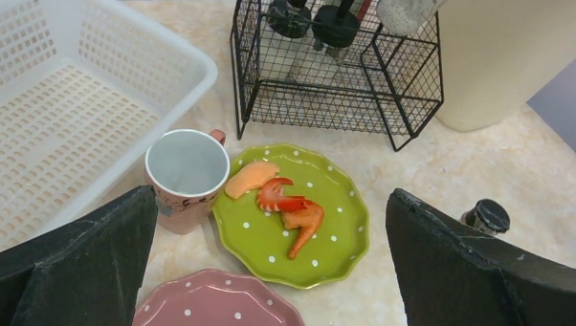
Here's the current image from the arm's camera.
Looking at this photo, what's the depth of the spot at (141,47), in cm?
50.5 cm
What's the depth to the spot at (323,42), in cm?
55.0 cm
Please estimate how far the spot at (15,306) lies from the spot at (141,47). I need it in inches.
19.3 in
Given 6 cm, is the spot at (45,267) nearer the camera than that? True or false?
False
